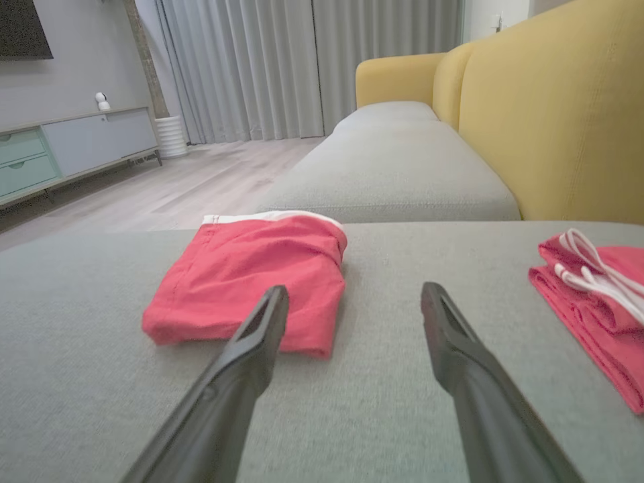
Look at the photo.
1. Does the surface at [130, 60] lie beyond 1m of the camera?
Yep
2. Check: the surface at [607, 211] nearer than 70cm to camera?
Yep
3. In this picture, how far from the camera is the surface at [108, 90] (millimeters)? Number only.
3006
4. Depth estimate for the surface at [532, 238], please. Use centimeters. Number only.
37.1
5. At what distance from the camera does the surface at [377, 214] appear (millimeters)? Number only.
668
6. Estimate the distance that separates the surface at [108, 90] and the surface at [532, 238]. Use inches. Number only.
140.7
